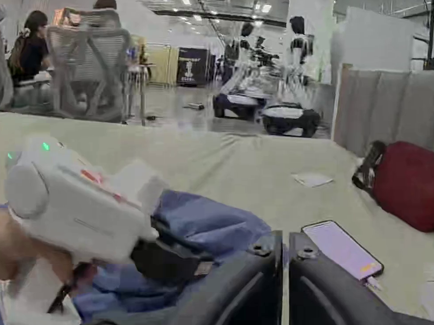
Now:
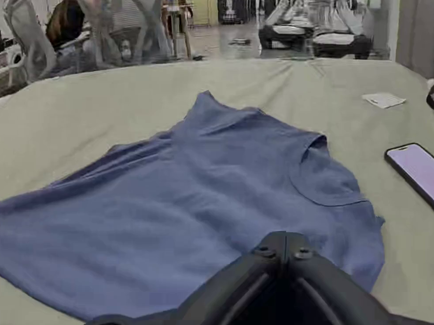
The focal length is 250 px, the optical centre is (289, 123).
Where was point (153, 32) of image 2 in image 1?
[110, 90]
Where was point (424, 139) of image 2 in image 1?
[341, 216]
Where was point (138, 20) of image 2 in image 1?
[98, 75]
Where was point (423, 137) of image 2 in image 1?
[340, 215]
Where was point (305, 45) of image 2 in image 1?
[255, 116]
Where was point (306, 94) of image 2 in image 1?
[241, 171]
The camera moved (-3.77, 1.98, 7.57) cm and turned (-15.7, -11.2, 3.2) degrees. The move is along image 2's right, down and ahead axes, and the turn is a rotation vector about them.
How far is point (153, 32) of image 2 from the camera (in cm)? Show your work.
Same point in image 1: (110, 90)
Lens distortion: too large to triangulate
Depth ≈ 124.9 cm
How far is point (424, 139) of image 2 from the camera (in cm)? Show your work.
Same point in image 1: (341, 216)
Lens distortion: too large to triangulate
Depth ≈ 43.8 cm
